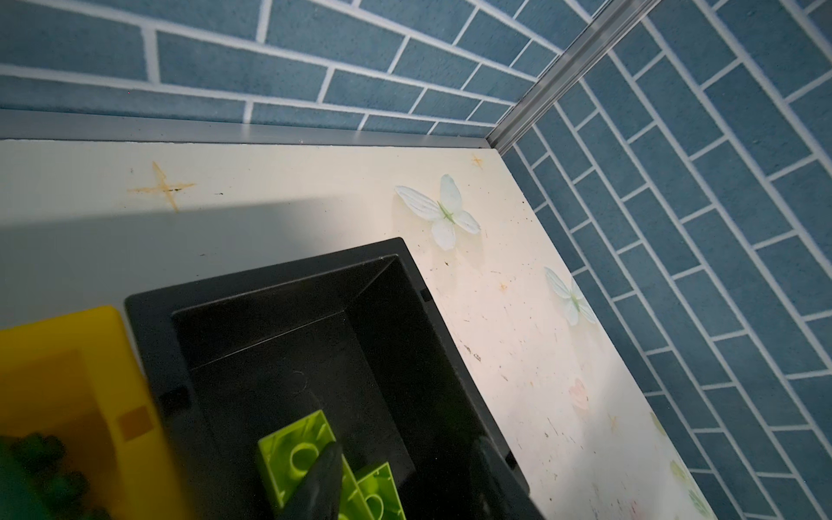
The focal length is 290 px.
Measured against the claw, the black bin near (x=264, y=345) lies left.
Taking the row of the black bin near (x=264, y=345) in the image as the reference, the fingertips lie below it.
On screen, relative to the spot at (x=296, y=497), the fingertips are higher.
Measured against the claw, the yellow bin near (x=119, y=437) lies left.
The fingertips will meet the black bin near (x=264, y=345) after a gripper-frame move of 8.3 cm to the left, 2.3 cm down and 8.2 cm forward.
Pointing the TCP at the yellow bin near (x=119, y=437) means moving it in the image up.
